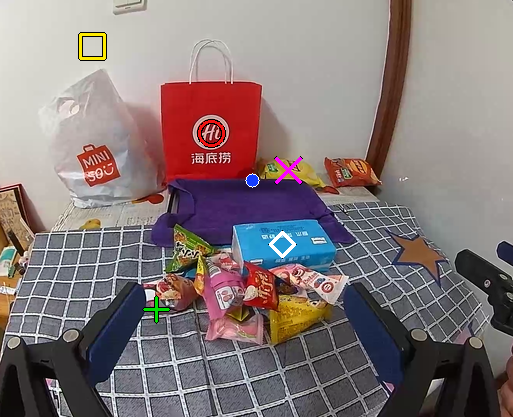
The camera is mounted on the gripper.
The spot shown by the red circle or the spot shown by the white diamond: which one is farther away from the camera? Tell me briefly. Probably the spot shown by the red circle.
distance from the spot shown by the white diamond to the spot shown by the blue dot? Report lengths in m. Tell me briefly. Approximately 0.274 metres.
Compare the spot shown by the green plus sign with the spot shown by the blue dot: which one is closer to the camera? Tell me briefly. The nearer one is the spot shown by the green plus sign.
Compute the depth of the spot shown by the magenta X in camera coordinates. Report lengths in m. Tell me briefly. It's 0.656 metres away.
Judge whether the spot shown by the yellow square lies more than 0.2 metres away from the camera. yes
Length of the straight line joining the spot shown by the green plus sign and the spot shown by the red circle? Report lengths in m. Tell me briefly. I get 0.401 metres.
